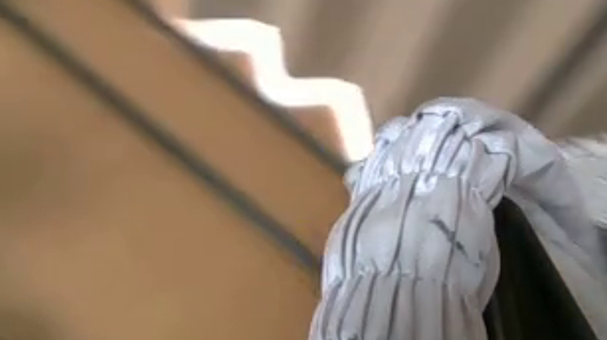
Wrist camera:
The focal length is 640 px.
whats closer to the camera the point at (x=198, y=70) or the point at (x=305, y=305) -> point at (x=305, y=305)
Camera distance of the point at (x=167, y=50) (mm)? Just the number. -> 993
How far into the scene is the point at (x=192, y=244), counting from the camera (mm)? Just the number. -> 847
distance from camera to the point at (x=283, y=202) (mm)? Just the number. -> 903
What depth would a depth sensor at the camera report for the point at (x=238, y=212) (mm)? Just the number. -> 882
